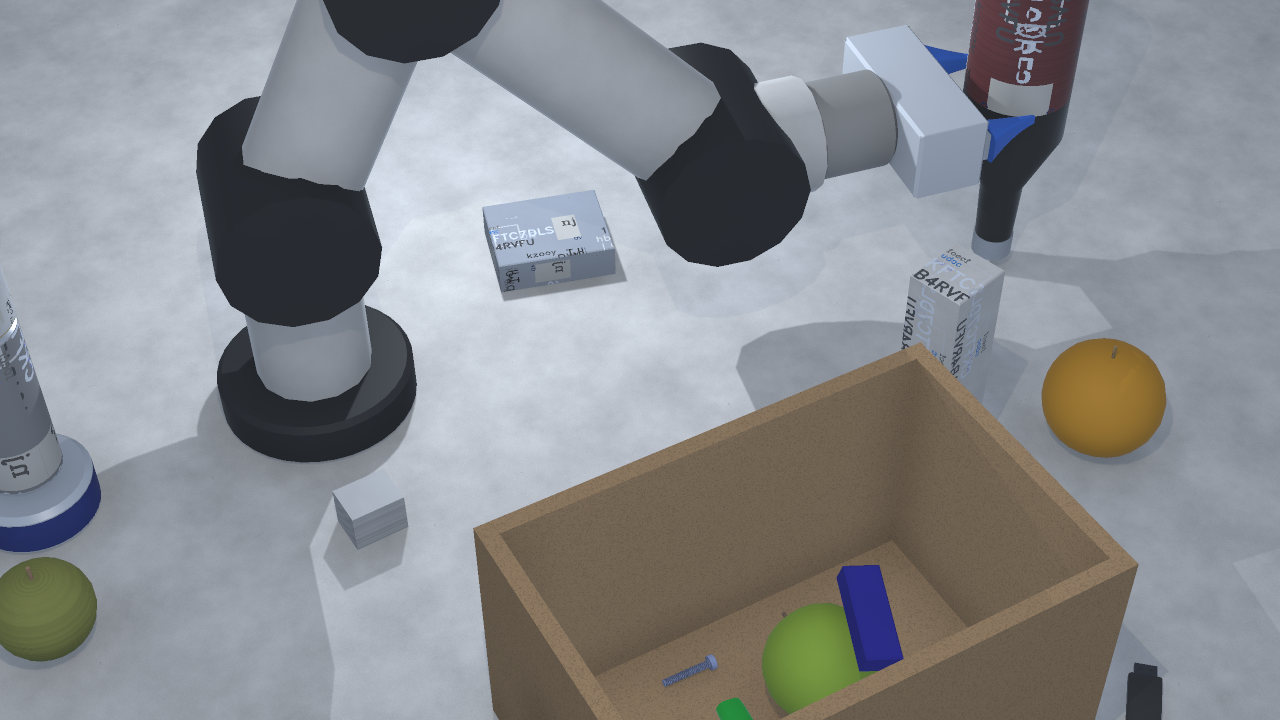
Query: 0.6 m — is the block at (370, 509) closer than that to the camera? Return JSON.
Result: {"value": false}
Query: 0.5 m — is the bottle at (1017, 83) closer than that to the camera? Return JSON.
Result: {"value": false}
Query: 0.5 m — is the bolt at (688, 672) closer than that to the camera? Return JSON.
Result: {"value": false}
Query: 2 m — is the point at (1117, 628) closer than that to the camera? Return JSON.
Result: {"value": true}
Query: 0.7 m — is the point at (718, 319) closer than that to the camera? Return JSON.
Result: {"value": false}
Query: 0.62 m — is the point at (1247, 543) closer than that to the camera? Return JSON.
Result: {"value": false}
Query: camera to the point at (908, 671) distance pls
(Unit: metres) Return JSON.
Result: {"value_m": 0.93}
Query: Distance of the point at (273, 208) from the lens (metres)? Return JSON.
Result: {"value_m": 1.12}
